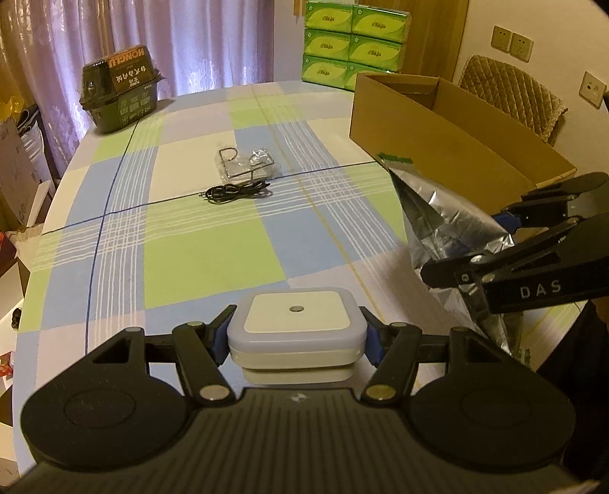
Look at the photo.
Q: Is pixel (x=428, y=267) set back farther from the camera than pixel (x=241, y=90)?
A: no
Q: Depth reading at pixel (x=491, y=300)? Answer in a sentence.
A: I'd estimate 0.110 meters.
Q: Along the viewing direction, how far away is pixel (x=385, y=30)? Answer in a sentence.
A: That's 0.523 meters.
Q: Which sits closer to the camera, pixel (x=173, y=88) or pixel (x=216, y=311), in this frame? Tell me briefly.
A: Going with pixel (x=216, y=311).
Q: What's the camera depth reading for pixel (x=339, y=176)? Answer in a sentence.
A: It's about 0.408 meters away.
